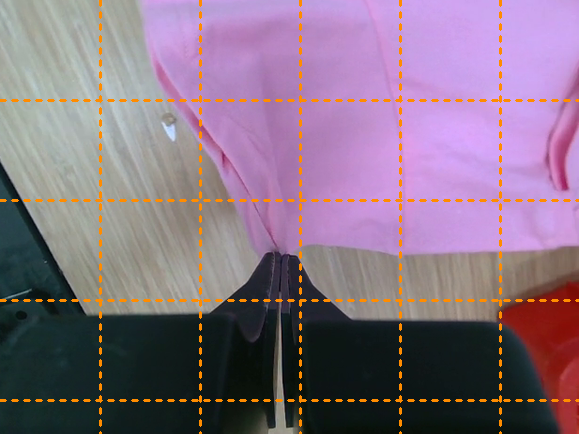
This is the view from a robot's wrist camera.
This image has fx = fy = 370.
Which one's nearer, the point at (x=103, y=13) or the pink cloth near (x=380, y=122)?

The point at (x=103, y=13)

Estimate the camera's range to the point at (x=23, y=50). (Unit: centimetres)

Approx. 18.8 cm

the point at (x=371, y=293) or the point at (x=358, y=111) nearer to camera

The point at (x=358, y=111)

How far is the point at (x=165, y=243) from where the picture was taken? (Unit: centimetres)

Approx. 23.4 cm

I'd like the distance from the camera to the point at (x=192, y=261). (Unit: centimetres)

Approx. 24.1 cm

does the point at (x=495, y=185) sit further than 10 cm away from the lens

Yes

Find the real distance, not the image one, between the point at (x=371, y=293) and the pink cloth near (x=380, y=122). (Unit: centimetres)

Approx. 12.5 cm

